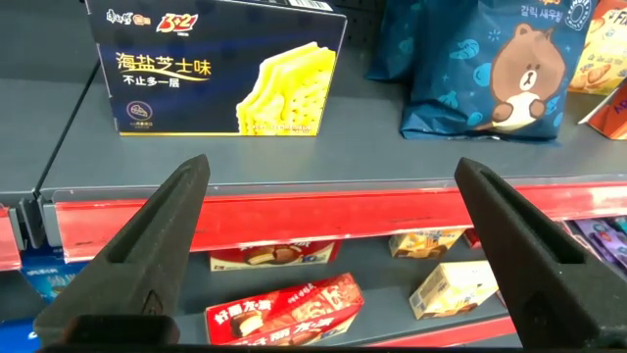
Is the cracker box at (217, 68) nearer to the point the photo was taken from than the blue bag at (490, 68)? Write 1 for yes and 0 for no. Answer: 1
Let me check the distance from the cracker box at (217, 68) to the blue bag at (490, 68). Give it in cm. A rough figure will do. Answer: 25
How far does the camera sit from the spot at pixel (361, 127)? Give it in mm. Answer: 328
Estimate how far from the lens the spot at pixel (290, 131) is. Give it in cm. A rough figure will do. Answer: 29
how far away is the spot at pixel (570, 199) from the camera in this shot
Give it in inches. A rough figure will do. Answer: 14
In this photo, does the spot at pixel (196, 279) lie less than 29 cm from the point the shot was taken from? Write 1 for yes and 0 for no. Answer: 0
